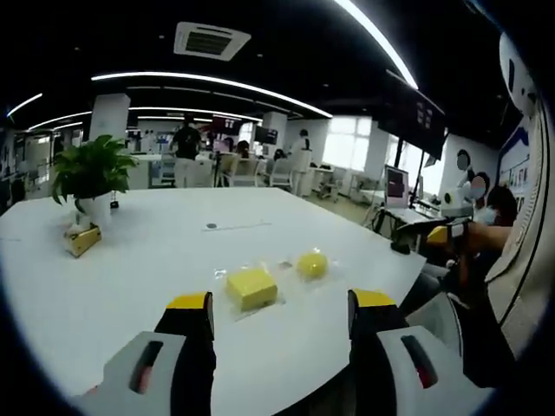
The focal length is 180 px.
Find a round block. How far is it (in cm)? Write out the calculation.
Location: (311, 264)
Edge pixels: (297, 265), (327, 265)
Apparent size = 327 - 297 = 30 px
Physical size ~ 7.9 cm
Depth = focal length * physical size / apparent size = 180 * 7.9 / 30 = 47.4 cm
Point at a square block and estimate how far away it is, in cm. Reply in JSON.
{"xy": [251, 289], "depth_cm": 32.8}
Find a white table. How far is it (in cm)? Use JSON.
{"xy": [131, 261], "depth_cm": 34.5}
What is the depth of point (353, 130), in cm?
497.3
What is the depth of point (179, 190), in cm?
100.5
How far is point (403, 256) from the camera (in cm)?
61.3
